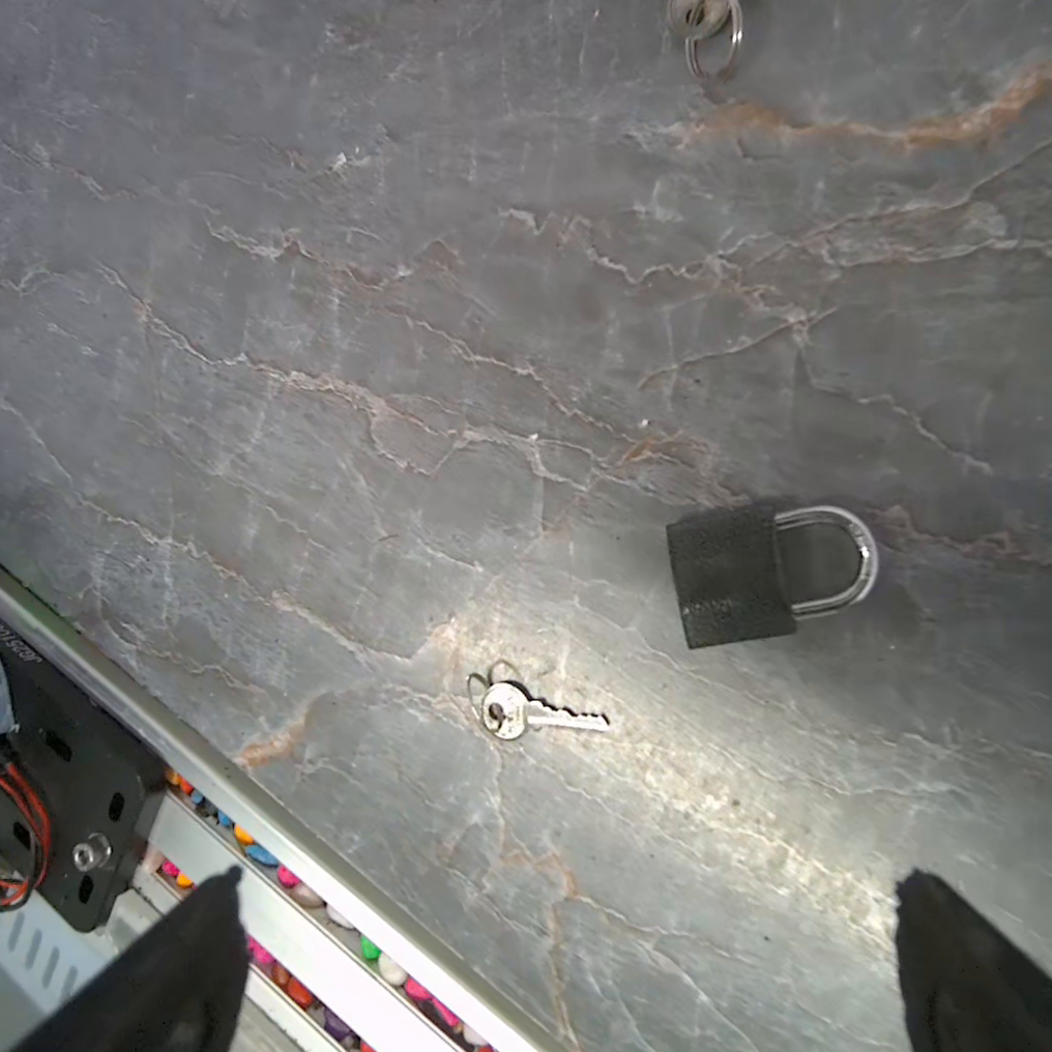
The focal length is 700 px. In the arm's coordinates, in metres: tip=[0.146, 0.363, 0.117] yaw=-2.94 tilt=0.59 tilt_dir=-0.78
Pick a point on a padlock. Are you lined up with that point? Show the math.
Padlock: pixel (728, 577)
Spot straight below the gripper: (697, 714)
Gap right in the picture ~ 0.011 m
Gap up in the picture ~ 0.037 m
Picture right, in the arm's axes = (cos(yaw), sin(yaw)) = (cos(-2.94), sin(-2.94)) = (-0.980, -0.200)
Picture up, in the arm's axes = (-sin(yaw), cos(yaw)) = (0.200, -0.980)
Move = gap right * picture right + gap up * picture up = 0.011 * (-0.980, -0.200) + 0.037 * (0.200, -0.980) = (-0.003, -0.038) m
Target = tip + move = (0.146, 0.363) + (-0.003, -0.038) = (0.143, 0.325) m
Length of the move = sqrt((-0.003)**2 + (-0.038)**2) = 0.038 m
Lined up (within 0.02 m)? 0.038 >= 0.02, so no
